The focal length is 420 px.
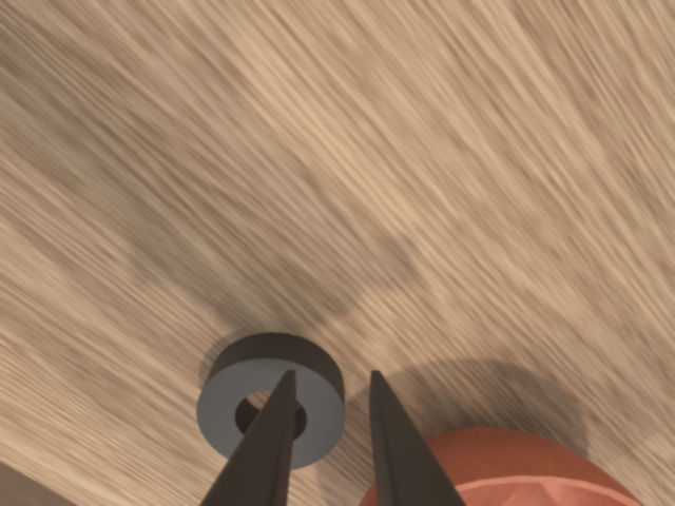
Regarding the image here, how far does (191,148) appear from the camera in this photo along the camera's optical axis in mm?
157

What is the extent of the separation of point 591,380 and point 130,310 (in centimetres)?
21.5

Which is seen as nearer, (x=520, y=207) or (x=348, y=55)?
(x=348, y=55)

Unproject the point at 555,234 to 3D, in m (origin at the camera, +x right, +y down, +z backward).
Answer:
(0.088, -0.007, -0.171)

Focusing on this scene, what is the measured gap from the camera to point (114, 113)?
15.2cm

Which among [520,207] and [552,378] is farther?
[552,378]

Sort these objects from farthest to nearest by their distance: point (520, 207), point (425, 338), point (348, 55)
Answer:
point (425, 338) → point (520, 207) → point (348, 55)

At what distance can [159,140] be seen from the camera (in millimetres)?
156

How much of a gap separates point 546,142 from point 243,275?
130mm

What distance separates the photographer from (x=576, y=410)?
0.208 meters

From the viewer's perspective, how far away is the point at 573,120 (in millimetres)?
153

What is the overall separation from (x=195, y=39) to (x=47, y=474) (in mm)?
235

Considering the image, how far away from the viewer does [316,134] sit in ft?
0.508

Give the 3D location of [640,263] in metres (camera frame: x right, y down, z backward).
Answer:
(0.127, 0.004, -0.176)

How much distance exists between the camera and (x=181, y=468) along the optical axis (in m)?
0.224

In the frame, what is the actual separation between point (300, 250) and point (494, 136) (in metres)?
0.086

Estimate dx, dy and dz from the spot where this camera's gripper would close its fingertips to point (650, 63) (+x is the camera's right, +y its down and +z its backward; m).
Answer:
(0.110, -0.111, -0.003)

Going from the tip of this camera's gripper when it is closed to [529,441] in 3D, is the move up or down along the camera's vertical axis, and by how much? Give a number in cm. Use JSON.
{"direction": "down", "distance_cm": 3.1}

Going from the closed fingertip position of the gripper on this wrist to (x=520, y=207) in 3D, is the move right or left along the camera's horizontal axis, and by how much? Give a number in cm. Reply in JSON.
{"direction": "right", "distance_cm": 7.4}

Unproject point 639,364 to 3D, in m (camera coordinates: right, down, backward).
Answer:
(0.141, 0.052, -0.196)

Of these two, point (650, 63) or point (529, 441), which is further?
point (529, 441)

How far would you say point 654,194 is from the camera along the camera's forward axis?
164mm

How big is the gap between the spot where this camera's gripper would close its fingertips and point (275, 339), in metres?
0.050

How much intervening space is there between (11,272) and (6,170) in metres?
0.045

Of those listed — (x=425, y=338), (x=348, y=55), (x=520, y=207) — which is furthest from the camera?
(x=425, y=338)

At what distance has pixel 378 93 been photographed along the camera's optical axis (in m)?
0.149

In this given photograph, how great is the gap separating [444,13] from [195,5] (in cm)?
8.2
